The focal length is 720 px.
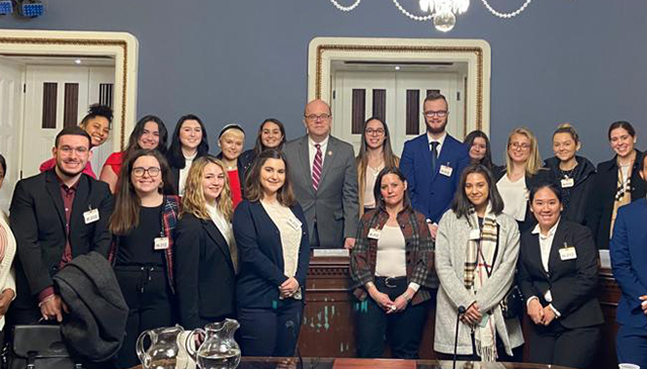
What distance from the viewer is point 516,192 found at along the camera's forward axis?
4.38 m

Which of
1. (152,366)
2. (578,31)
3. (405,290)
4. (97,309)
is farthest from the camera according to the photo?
(578,31)

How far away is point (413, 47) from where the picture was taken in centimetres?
597

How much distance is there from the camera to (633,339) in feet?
11.1

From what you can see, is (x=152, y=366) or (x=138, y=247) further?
(x=138, y=247)

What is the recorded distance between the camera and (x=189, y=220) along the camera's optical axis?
3425 millimetres

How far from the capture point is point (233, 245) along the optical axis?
361 cm

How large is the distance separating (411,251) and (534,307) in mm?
673

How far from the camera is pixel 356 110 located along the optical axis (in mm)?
6452

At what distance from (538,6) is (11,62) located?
467cm

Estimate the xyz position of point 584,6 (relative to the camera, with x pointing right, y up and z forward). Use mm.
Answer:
(2184, 1490, 5912)

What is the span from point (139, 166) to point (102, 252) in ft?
1.41

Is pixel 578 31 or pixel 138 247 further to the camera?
pixel 578 31

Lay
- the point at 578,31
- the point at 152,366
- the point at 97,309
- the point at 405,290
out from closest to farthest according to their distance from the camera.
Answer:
1. the point at 152,366
2. the point at 97,309
3. the point at 405,290
4. the point at 578,31

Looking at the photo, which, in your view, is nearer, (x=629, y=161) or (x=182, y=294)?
(x=182, y=294)

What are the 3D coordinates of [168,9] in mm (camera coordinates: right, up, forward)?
(-1312, 1484, 6068)

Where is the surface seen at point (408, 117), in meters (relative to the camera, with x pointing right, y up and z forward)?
(0.77, 0.60, 6.44)

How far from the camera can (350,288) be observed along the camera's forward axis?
3.85 metres

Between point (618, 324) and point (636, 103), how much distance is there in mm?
2812

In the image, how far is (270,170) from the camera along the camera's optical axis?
3.60 meters

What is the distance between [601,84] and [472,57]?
1.10 metres

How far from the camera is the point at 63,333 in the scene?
3.05 m

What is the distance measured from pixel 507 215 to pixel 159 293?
1.77 meters
